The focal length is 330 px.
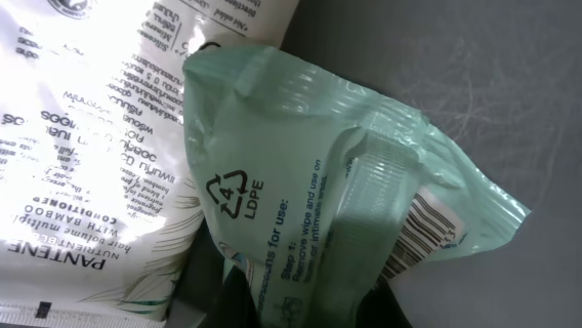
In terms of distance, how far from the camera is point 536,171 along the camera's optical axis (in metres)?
0.09

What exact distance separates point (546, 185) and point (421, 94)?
4.2 centimetres

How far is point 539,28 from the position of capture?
0.08 m

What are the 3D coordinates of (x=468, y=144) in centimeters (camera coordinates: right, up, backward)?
(4.7, 0.5, -8.7)

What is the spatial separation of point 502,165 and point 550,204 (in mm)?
18

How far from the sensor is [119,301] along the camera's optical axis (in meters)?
0.10

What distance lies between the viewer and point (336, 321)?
0.06m

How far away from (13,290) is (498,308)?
14.2cm

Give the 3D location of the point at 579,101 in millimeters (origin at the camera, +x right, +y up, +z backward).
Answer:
(72, 15, -80)

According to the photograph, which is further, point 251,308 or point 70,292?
point 70,292

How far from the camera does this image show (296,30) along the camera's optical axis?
0.09 m

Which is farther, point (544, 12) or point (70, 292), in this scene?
point (70, 292)

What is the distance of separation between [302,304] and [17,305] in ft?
0.29

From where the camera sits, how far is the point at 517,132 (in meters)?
0.09

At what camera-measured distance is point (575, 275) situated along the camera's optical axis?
0.09 m

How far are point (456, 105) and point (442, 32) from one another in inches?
0.74

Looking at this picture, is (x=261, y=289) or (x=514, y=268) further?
(x=514, y=268)

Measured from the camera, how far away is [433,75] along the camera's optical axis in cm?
8.4

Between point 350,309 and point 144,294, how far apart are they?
0.06 metres

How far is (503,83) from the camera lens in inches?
3.20

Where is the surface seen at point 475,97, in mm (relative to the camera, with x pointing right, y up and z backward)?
(48, 17, -84)
